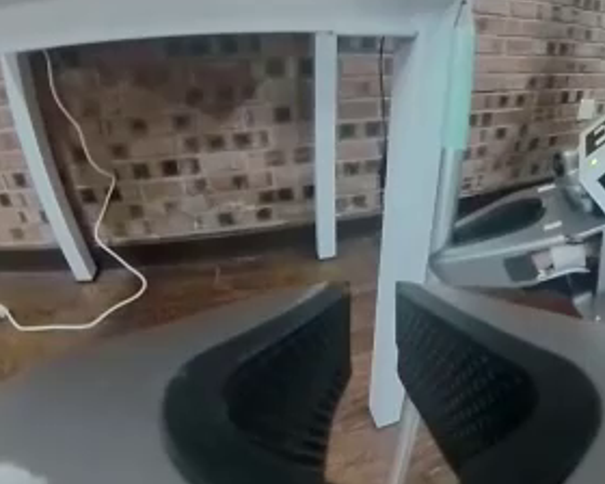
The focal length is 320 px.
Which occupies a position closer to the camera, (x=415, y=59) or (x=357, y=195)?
(x=415, y=59)

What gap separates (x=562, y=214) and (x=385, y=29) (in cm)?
18.5

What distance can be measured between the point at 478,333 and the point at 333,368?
0.186 ft

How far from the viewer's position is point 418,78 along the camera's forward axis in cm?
22.7

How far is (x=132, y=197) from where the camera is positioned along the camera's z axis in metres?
0.89

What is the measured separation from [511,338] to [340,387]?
0.07m

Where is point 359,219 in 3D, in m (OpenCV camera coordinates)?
(0.179, -0.068, 1.037)

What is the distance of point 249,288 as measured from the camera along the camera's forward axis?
955mm

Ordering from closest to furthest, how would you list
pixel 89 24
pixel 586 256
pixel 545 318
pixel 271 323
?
pixel 545 318, pixel 271 323, pixel 586 256, pixel 89 24

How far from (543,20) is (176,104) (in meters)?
1.16

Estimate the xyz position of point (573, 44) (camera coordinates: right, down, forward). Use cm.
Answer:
(96.5, -64.3, 74.6)

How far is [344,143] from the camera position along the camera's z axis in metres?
0.88

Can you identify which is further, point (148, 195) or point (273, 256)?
point (273, 256)

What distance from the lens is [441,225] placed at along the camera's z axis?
248 mm

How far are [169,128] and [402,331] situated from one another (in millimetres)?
824

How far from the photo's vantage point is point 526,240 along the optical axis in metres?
0.18

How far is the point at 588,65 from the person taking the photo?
807 mm

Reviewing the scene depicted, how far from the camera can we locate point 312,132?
838 millimetres

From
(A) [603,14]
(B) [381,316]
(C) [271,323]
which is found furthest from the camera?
(A) [603,14]

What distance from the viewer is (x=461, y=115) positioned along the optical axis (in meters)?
0.23

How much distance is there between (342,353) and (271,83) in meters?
0.76

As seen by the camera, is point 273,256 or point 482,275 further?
point 273,256

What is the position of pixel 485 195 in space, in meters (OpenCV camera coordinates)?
(0.675, -0.141, 1.093)
